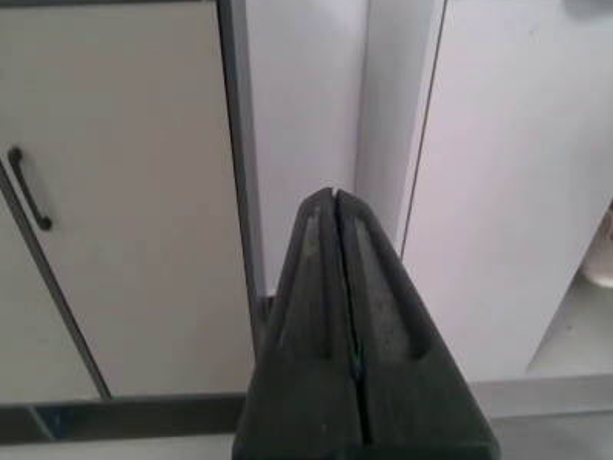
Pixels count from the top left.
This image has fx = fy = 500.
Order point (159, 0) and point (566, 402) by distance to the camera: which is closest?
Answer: point (159, 0)
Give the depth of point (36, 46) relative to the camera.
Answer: Maybe 41.1 cm.
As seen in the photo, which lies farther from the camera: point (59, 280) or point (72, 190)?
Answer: Point (59, 280), I'd say.
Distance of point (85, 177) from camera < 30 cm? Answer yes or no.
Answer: no
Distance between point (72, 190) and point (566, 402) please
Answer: Around 89.5 cm.
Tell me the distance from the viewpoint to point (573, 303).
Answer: I'd say 91.2 cm.
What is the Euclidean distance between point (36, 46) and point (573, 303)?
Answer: Best guess: 90.7 cm.
